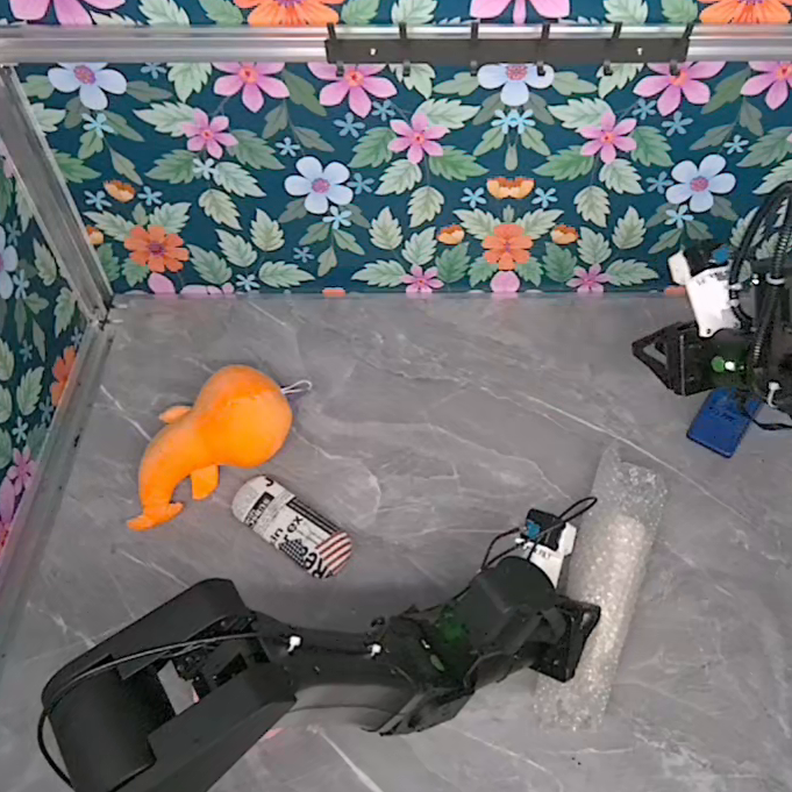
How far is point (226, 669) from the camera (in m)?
0.512
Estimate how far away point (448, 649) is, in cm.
69.9
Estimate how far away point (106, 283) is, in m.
1.247
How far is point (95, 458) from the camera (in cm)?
106.4
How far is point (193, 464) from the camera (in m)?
1.012
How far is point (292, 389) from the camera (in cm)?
106.3
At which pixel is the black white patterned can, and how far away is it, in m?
(279, 518), 0.967 m
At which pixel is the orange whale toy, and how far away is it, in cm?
(243, 420), 101.2 cm
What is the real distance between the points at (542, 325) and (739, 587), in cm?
45.2
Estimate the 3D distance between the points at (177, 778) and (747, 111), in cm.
94.3
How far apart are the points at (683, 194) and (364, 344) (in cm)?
47.5
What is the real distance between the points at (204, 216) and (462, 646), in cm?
72.5
